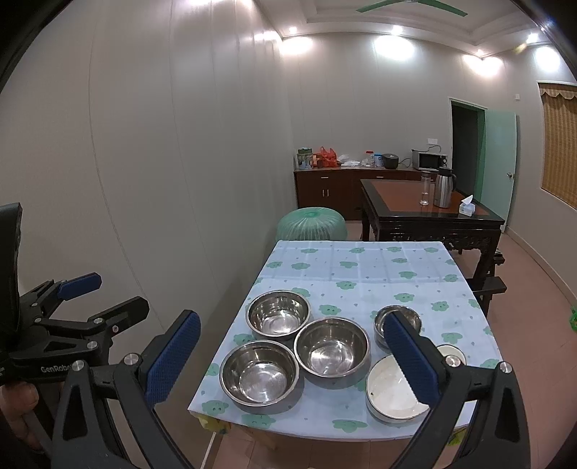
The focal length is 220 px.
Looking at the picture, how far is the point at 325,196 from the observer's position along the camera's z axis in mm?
3075

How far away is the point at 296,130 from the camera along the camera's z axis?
117.14 inches

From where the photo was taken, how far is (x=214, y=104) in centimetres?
91.6

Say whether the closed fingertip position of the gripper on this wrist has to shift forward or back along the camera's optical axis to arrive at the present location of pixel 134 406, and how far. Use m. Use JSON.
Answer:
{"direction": "back", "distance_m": 0.085}

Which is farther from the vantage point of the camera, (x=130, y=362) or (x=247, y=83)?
(x=247, y=83)

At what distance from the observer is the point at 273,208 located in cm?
200.9

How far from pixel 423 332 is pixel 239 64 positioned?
5.880ft

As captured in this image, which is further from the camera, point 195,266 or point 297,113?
point 297,113

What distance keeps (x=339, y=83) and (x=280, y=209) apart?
2.194 meters

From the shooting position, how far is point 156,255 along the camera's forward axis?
0.638m

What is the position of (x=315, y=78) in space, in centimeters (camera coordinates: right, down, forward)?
(36.8, -250.0, 254.6)

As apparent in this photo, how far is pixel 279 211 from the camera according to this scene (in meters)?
2.168

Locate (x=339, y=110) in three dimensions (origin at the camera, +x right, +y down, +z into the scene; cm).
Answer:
(71.5, -202.2, 273.7)

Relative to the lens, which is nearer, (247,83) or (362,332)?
(362,332)

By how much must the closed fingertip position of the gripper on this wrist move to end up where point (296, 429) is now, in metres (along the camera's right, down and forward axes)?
(0.011, 0.324, 0.204)

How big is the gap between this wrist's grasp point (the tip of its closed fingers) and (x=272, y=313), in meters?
0.547

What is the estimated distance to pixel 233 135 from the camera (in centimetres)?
116.0

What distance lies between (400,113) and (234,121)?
272.7cm

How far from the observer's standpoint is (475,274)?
124.5cm

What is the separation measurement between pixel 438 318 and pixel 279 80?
9.331 feet

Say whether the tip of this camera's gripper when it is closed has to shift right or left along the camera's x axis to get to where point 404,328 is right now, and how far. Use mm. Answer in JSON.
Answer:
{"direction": "right", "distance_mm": 56}

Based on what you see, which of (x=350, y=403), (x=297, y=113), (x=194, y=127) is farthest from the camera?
(x=297, y=113)

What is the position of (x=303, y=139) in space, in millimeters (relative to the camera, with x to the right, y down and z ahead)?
(196, -1633, 3029)

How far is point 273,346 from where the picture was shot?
490 millimetres

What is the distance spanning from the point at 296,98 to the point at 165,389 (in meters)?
3.509

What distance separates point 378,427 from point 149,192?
87.6 centimetres

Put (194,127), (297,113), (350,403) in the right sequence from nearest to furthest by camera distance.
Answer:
(350,403) < (194,127) < (297,113)
